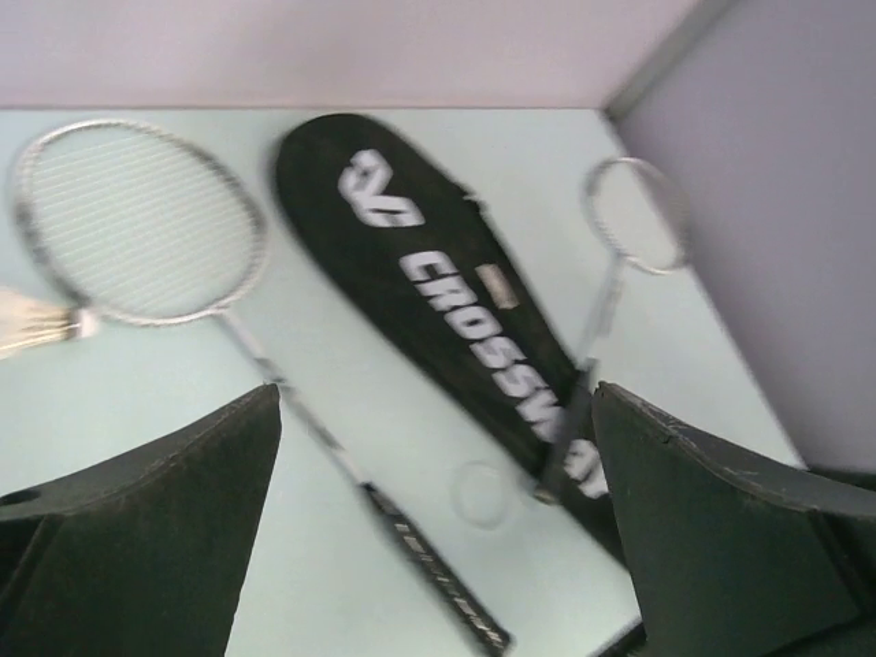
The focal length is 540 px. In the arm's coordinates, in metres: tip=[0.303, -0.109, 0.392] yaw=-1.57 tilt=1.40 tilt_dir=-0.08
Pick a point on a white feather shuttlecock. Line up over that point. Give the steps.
White feather shuttlecock: pixel (32, 322)
Going straight down, the gripper lands at: (259, 547)
Error right in the picture ≈ -0.201 m
Error up in the picture ≈ 0.151 m
Picture right, in the arm's axes = (cos(yaw), sin(yaw)) = (cos(-1.57), sin(-1.57)) = (0.001, -1.000)
Picture up, in the arm's axes = (-sin(yaw), cos(yaw)) = (1.000, 0.001)
Move = error right · picture right + error up · picture up = -0.201 · (0.001, -1.000) + 0.151 · (1.000, 0.001) = (0.151, 0.201) m
New position = tip + move = (0.303, -0.109) + (0.151, 0.201) = (0.454, 0.092) m
Length of the move = √(0.151² + 0.201²) = 0.251 m
Lined up to begin with (within 0.02 m)? 0.251 ≥ 0.02, so no
